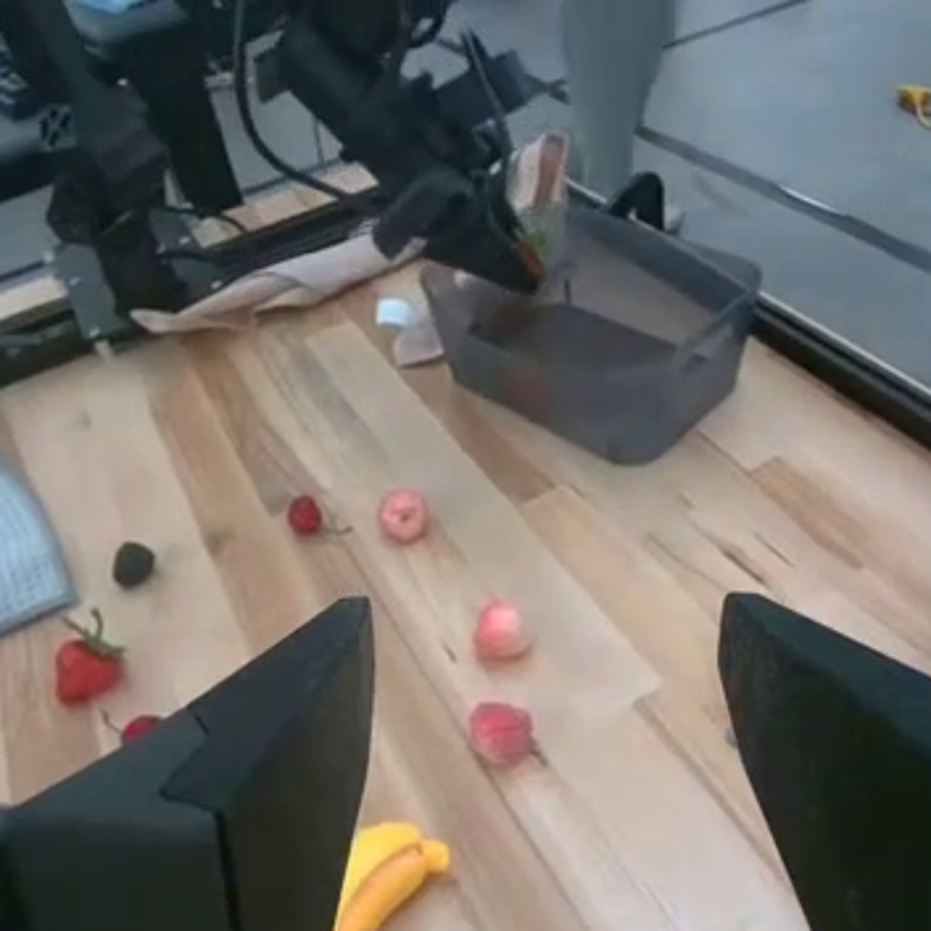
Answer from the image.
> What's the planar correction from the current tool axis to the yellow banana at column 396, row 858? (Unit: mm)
Go 40 millimeters to the left and 213 millimeters down.
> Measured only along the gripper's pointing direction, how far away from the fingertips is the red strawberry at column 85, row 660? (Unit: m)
Roughly 0.294 meters.
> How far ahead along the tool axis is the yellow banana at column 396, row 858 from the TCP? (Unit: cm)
18.0 centimeters forward.
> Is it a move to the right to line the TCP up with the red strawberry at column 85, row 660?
no
